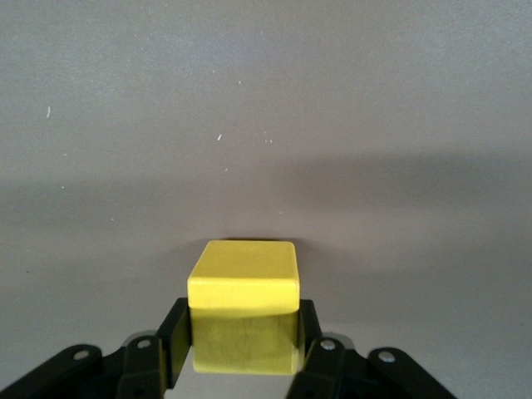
Judging by the image, how wide do you think the block is? (in m) Number only.
0.049
